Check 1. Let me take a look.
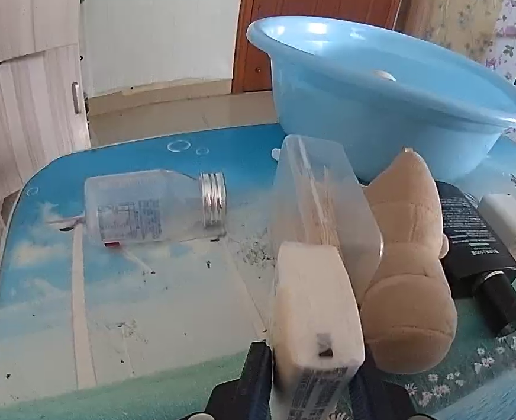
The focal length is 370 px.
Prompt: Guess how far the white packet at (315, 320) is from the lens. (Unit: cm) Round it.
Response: Approx. 10 centimeters.

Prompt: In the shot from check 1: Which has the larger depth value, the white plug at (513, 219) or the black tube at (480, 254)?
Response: The white plug.

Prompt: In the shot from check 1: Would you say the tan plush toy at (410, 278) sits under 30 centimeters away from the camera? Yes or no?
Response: Yes.

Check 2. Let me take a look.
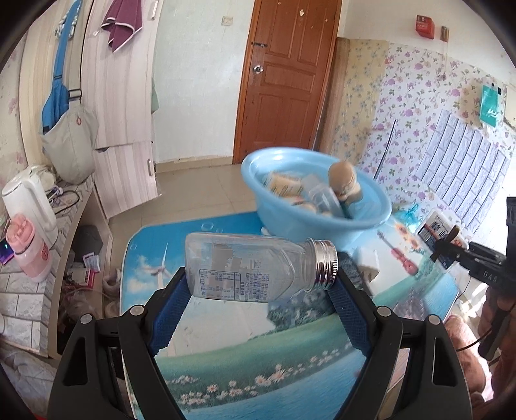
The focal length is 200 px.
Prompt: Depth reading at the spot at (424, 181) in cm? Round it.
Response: Approx. 105 centimeters.

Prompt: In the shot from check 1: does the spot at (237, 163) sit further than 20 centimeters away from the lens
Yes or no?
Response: Yes.

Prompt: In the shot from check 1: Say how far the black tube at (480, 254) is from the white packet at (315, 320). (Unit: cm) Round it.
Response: Approx. 14 centimeters.

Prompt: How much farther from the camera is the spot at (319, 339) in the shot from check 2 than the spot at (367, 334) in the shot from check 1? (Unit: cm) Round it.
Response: 5 centimeters.

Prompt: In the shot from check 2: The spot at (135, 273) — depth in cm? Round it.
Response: Approx. 22 centimeters.

